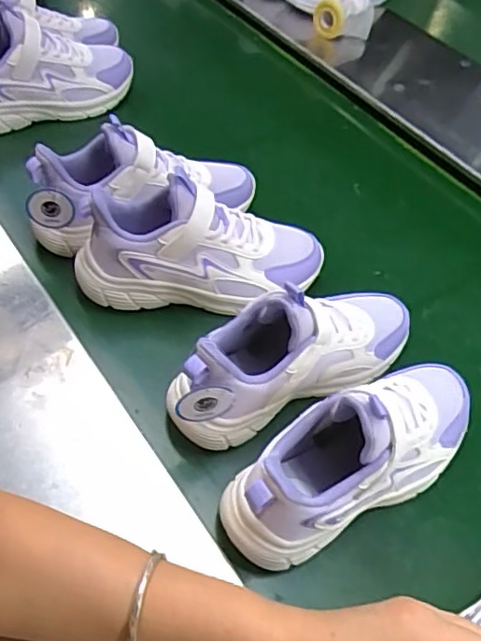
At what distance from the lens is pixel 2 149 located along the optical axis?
753 mm

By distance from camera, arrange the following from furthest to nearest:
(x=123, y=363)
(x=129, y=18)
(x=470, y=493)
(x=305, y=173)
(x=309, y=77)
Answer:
1. (x=129, y=18)
2. (x=309, y=77)
3. (x=305, y=173)
4. (x=123, y=363)
5. (x=470, y=493)

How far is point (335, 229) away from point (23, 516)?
506 millimetres

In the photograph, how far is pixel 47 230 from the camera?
615 millimetres

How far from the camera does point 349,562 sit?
479mm

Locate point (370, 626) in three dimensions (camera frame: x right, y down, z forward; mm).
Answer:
(67, 157, 297)

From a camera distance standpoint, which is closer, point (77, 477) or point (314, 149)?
point (77, 477)

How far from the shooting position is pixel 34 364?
0.510m

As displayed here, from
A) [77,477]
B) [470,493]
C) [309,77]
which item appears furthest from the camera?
[309,77]

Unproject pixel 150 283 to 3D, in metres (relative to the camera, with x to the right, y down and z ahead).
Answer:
(-0.090, -0.037, 0.580)

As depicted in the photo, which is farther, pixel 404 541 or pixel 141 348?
pixel 141 348

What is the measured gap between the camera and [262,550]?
439mm

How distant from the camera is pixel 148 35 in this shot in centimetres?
126.5

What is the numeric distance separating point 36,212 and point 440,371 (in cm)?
42.7

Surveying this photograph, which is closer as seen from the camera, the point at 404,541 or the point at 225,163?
the point at 404,541

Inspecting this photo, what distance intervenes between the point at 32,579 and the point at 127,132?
435 millimetres

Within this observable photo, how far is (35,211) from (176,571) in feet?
1.321

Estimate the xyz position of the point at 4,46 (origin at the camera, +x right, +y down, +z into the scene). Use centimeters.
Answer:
(-30.5, -35.2, 74.7)

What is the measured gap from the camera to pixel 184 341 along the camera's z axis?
594mm

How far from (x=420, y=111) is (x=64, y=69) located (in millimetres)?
505

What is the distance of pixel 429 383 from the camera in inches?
20.81

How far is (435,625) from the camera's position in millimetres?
297

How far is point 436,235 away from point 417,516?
355mm
